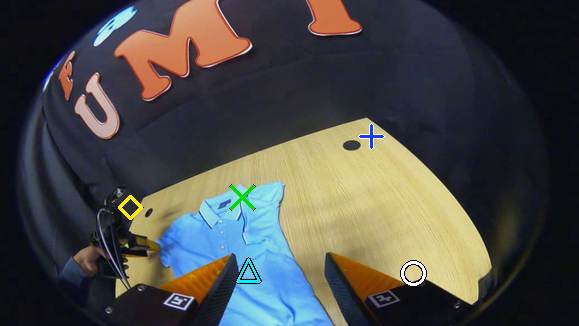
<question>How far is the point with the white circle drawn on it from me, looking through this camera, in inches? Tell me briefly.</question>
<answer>About 7.2 inches.</answer>
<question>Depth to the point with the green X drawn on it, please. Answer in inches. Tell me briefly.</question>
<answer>Roughly 17.4 inches.</answer>
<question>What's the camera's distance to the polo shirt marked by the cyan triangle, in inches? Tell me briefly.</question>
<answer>It's about 10.9 inches away.</answer>
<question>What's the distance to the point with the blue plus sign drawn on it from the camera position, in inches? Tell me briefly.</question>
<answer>It's 20.3 inches away.</answer>
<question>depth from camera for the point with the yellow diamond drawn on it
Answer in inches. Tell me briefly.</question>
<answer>I'd say 22.5 inches.</answer>
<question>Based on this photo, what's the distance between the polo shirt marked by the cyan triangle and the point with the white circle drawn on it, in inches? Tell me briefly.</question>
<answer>The distance is about 12.0 inches.</answer>
